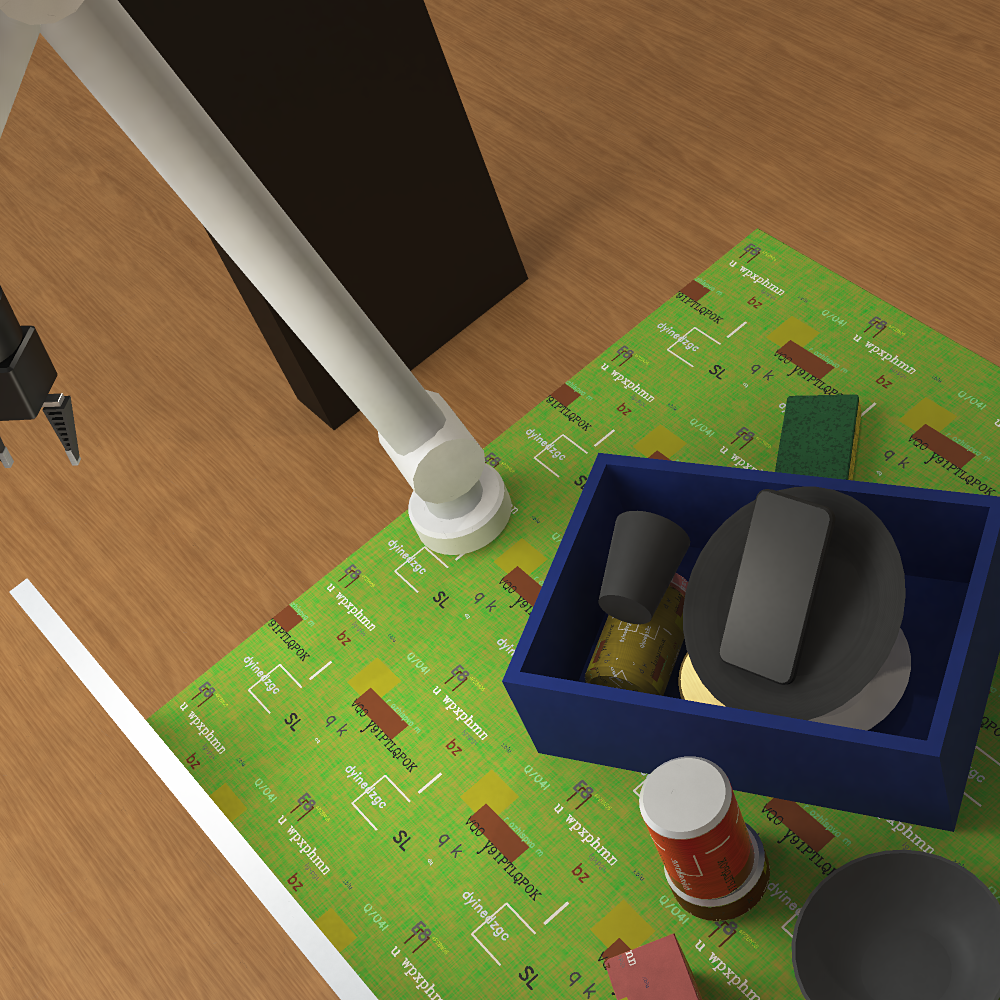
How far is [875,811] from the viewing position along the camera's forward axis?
152.7 cm

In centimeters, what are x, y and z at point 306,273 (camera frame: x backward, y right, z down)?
(-156.4, -16.6, -19.4)

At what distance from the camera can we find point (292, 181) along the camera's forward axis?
8.517 ft

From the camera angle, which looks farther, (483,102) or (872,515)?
(483,102)

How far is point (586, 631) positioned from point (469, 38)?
79.68 inches

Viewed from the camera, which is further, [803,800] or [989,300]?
[989,300]

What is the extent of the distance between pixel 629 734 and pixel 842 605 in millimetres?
214

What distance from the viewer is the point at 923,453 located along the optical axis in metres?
1.763

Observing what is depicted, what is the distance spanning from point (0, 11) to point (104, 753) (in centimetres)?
150.3

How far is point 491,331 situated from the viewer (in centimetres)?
293.6

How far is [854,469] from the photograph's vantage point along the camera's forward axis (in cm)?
177.5

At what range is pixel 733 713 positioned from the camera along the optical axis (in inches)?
58.91

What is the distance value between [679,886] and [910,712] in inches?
10.42

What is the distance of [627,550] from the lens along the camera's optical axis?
1.616m

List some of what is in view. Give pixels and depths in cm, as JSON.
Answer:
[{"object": "can", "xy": [697, 827], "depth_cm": 141.1}, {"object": "cup", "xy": [641, 565], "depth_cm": 160.7}]

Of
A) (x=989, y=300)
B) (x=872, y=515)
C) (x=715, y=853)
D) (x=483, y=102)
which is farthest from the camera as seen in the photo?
(x=483, y=102)

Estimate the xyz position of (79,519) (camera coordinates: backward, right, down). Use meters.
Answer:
(-2.932, -0.676, 0.031)

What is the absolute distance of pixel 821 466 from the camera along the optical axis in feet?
5.759
